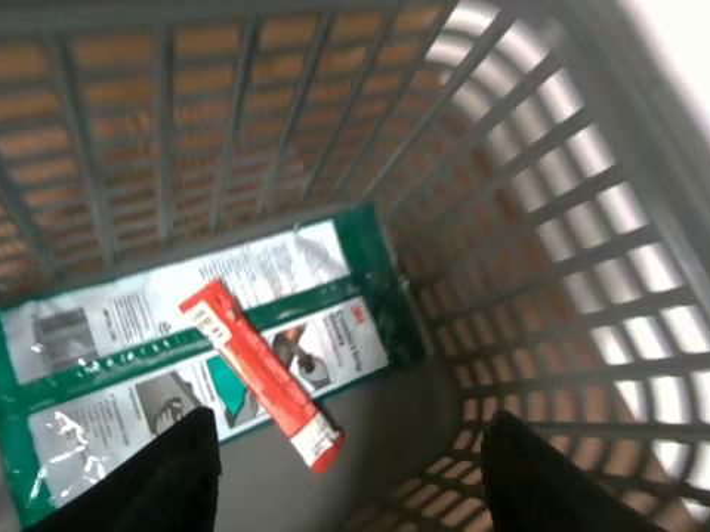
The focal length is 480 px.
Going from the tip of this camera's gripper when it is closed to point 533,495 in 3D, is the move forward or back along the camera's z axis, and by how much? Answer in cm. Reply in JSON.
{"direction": "back", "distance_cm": 2.5}

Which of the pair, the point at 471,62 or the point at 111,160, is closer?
the point at 111,160

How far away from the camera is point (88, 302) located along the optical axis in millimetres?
330

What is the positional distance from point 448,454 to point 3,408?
0.31 m

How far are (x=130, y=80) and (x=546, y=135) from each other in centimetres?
22.0

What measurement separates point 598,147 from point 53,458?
1.218 ft

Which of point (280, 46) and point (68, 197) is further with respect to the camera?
point (68, 197)

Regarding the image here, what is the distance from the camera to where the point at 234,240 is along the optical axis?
1.284 feet

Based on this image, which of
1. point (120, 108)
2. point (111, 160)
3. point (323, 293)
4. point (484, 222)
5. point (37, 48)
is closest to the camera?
point (37, 48)

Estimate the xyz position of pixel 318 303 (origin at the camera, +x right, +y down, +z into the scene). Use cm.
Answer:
(-3.0, 3.1, 39.6)

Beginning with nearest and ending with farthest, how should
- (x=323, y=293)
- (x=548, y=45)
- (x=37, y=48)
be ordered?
(x=37, y=48) → (x=548, y=45) → (x=323, y=293)

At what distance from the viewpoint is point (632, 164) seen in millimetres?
245

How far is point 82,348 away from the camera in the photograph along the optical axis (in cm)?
31.9

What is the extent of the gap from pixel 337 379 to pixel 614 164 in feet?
0.81

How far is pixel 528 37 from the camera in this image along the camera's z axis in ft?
0.87

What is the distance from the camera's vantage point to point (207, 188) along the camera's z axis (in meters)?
0.31

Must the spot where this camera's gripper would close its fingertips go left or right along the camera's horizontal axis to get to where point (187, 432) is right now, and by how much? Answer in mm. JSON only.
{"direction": "left", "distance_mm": 27}

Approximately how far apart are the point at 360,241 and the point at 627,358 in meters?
0.23

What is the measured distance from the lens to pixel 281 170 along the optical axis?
32.9cm

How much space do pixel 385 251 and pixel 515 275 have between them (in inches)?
5.23

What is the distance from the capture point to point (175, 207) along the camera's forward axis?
31.0 cm

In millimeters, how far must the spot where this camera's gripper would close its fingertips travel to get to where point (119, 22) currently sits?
167

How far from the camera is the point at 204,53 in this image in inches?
8.04

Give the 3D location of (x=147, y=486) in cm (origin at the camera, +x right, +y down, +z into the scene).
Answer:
(-2.8, 3.0, 6.4)

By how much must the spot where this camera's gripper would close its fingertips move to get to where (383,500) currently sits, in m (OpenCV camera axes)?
(0.022, 0.140, 0.259)

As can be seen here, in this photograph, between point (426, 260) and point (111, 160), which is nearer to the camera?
point (111, 160)

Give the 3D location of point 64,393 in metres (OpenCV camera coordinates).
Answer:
(-0.188, 0.083, 0.308)
